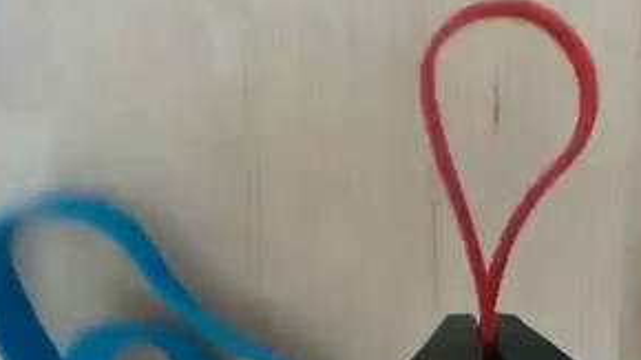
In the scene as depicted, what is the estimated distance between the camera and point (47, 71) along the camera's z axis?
0.586ft

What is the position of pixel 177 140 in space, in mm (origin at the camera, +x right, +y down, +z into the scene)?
(-33, -9, 178)

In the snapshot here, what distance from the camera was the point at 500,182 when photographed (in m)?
0.17

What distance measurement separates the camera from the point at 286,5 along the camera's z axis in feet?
0.56

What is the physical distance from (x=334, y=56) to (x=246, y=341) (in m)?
0.07

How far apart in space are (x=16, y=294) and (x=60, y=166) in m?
0.04

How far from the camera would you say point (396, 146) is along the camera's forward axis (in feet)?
0.56

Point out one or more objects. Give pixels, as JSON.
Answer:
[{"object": "red rubber band", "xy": [507, 149]}]

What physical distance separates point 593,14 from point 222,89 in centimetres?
8.9

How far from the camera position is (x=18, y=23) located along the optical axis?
0.583 feet

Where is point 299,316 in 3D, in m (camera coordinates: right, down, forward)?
(-0.005, 0.035, 0.181)

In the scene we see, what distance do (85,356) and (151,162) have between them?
0.162ft

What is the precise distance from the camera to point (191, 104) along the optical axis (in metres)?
0.18

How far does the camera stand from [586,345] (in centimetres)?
17.4

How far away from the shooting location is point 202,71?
0.17 meters
